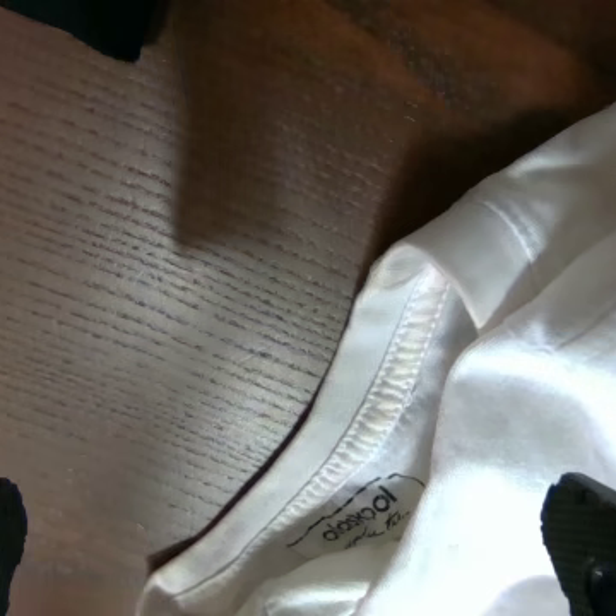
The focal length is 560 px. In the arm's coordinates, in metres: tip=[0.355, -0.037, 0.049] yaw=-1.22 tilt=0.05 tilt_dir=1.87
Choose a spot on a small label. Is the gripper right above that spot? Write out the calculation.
Small label: at (370, 519)
Where the gripper would land: (292, 337)
Offset right in the picture ≈ 0.024 m
Offset up in the picture ≈ -0.061 m
Picture right, in the arm's axes = (cos(yaw), sin(yaw)) = (cos(-1.22), sin(-1.22)) = (0.344, -0.939)
Picture up, in the arm's axes = (-sin(yaw), cos(yaw)) = (0.939, 0.344)
Move = offset right · picture right + offset up · picture up = 0.024 · (0.344, -0.939) + (-0.061) · (0.939, 0.344) = (-0.049, -0.044) m
Target = tip + move = (0.355, -0.037) + (-0.049, -0.044) = (0.306, -0.081) m
Length of the move = √((-0.049)² + (-0.044)²) = 0.066 m
Lined up (within 0.02 m)? 0.066 ≥ 0.02, so no
